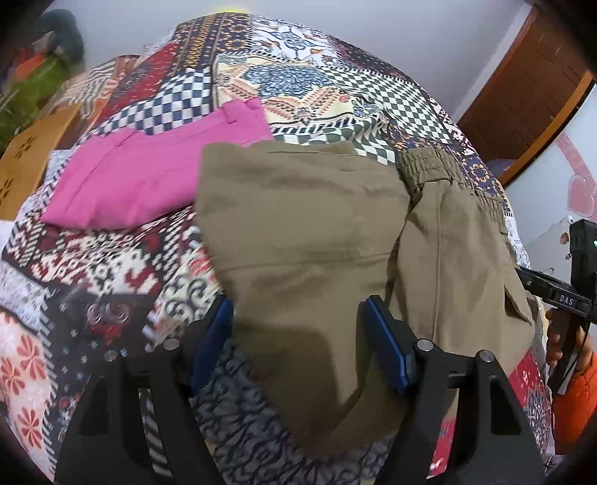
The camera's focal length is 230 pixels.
Distance of the surface at [233, 382] relative to the surface at [178, 99]?
A) 647 mm
B) 331 mm
=> B
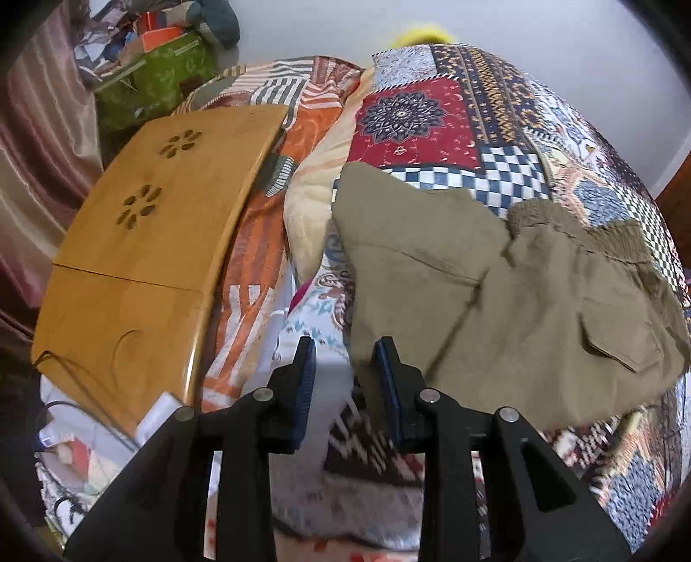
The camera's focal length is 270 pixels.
Distance of the surface at [178, 373] relative to the surface at [356, 482]?
A) 90 mm
B) 183 mm
=> B
